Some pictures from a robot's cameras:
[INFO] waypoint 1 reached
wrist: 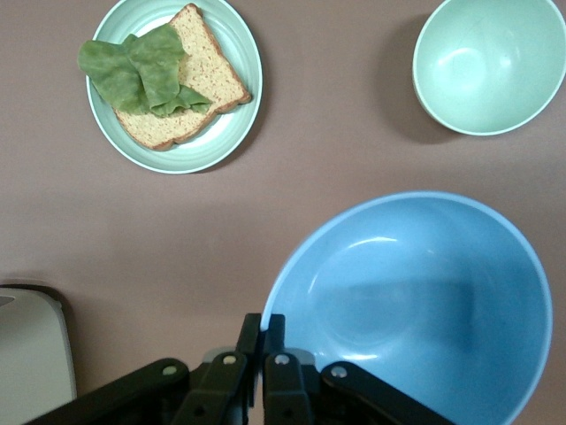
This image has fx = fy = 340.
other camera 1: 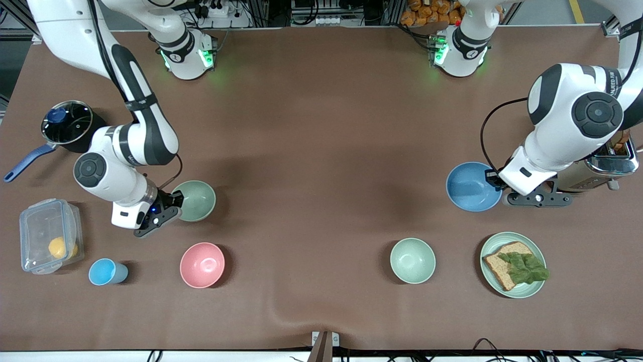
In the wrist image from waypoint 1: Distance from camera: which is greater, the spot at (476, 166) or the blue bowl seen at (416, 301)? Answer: The spot at (476, 166).
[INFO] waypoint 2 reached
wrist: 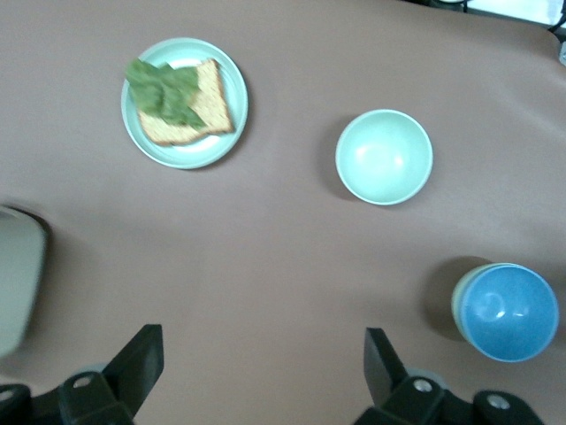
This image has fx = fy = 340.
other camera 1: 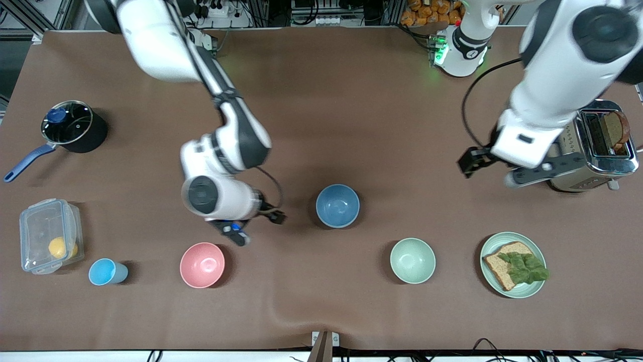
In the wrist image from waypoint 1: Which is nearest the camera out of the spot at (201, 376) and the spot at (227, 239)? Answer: The spot at (201, 376).
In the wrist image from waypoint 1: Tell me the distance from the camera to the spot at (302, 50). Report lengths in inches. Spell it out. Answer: Fifteen inches.
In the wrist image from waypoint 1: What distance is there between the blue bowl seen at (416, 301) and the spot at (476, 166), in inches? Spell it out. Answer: Ten inches.
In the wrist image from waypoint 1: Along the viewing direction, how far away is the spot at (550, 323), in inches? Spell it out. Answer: Six inches.
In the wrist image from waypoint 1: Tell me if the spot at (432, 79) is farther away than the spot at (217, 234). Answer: No.
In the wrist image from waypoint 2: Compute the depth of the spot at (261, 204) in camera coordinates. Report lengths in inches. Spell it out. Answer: Twenty-two inches.
